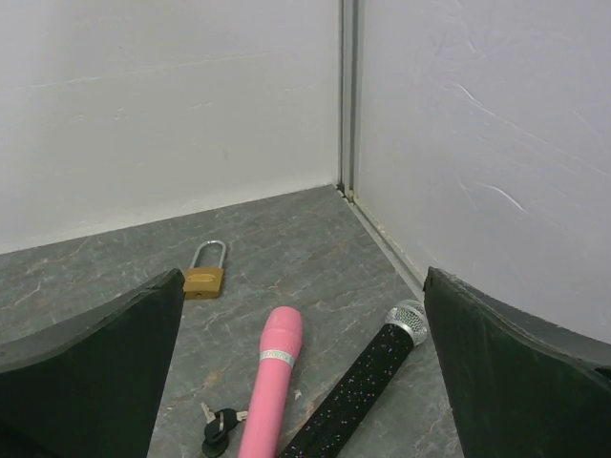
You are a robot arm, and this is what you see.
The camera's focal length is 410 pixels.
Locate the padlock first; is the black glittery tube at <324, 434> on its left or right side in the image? Right.
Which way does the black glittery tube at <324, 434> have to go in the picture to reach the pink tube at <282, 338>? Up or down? Up.
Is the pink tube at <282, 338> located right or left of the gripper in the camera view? Left.
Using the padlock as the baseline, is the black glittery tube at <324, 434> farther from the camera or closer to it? Closer.
